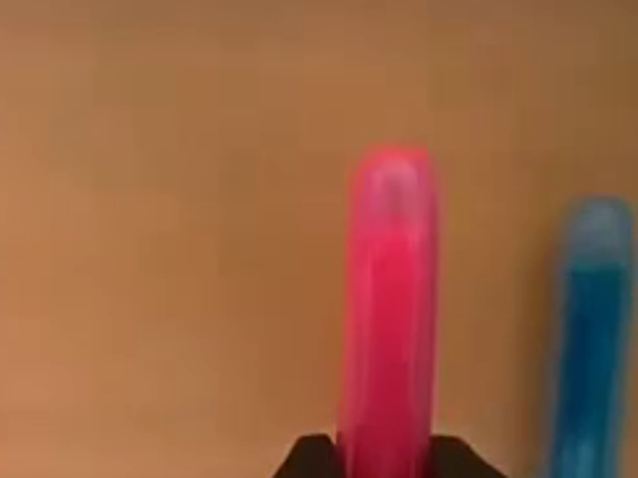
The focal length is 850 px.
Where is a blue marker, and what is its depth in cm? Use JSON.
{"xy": [597, 279], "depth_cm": 11.9}
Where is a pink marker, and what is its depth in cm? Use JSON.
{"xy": [382, 421], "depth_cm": 10.3}
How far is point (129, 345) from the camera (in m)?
0.124
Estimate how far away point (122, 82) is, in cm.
11.0
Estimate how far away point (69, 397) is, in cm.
12.7
